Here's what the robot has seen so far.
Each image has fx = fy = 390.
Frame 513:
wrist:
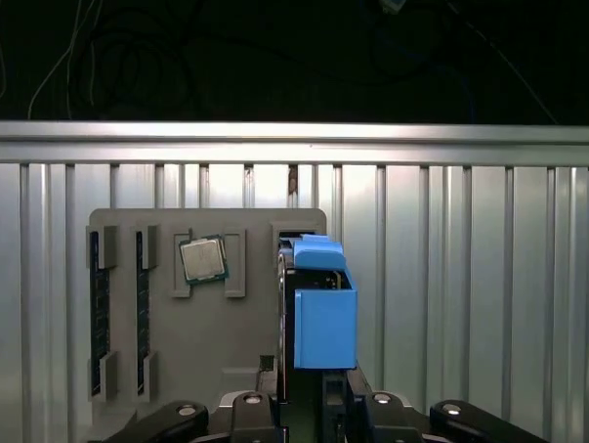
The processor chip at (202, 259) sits 13 inches from the camera.
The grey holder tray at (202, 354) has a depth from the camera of 13 inches.
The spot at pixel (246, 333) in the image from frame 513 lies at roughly 13 inches from the camera.
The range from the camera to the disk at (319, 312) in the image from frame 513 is 5 inches.
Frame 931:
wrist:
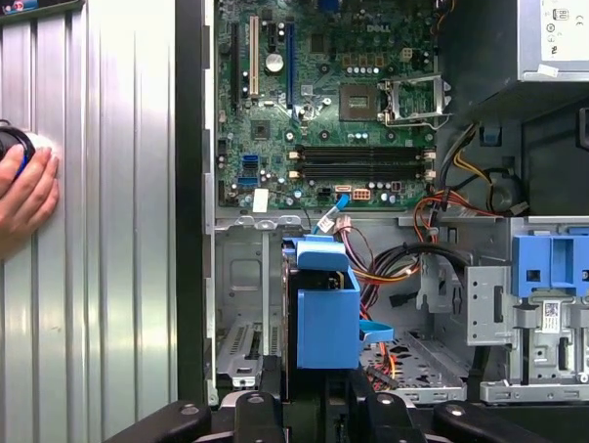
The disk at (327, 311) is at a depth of 5 inches.
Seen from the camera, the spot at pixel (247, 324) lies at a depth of 17 inches.
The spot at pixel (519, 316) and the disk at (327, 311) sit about 10 inches from each other.
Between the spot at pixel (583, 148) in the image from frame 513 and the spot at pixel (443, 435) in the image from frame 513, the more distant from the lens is the spot at pixel (583, 148) in the image from frame 513.
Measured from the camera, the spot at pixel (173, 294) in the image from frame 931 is 18 inches away.
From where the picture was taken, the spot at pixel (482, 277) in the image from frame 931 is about 12 inches away.
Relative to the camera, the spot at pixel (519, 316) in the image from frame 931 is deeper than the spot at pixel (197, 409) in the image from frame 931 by 7 inches.
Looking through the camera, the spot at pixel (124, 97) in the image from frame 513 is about 44 inches away.
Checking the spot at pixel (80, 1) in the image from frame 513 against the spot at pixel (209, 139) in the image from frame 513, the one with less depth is the spot at pixel (209, 139) in the image from frame 513.
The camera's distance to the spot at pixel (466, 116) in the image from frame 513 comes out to 46 inches.
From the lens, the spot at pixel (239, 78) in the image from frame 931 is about 17 inches away.
